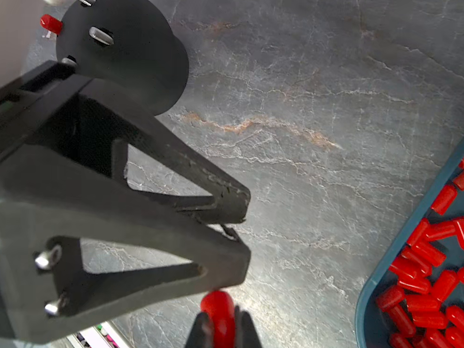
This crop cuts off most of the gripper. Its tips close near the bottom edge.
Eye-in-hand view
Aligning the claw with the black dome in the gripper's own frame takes 75 millimeters to the left and 27 millimeters up.
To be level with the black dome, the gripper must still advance 224 millimeters.
